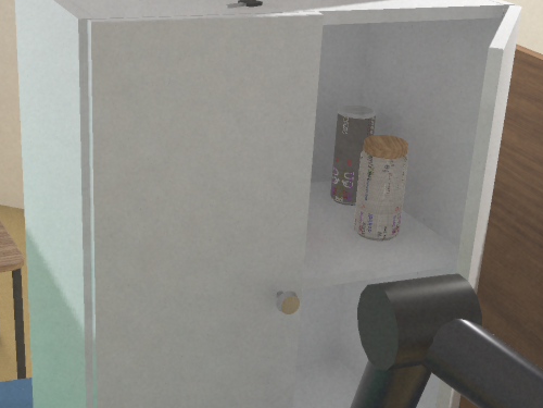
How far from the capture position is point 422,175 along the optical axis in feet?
4.423

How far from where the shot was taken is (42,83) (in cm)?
111.8

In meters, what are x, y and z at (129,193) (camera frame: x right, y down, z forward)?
(-0.147, -0.011, 1.021)

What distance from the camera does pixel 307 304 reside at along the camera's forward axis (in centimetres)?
156.7

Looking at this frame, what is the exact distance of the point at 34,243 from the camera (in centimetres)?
127.1

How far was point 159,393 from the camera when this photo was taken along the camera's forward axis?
1.127 m

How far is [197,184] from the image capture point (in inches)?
41.39

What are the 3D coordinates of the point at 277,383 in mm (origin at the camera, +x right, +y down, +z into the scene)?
(7, 219, 1198)

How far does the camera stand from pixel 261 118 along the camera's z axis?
1056 millimetres

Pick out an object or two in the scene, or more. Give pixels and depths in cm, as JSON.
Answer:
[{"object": "can", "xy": [349, 150], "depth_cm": 137.7}, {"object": "jar", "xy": [381, 187], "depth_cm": 126.4}]

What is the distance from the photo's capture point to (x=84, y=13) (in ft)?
3.193
